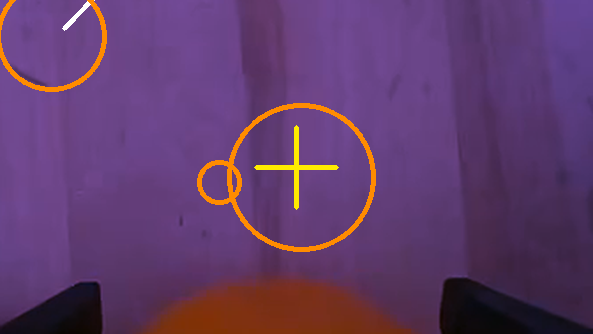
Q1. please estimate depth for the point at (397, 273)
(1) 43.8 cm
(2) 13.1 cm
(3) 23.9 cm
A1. 2

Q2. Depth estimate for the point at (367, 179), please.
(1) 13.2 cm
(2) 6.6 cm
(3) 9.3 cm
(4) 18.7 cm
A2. 1

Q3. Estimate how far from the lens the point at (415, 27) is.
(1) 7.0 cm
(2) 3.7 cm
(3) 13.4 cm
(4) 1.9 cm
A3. 3

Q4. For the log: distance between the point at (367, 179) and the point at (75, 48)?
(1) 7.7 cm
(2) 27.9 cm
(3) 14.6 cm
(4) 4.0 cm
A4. 1

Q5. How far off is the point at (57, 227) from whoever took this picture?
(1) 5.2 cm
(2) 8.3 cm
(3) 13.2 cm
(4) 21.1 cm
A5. 3

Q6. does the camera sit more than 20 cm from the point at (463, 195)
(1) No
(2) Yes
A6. 1

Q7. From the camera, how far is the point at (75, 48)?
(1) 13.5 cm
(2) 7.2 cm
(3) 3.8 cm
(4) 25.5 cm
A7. 1

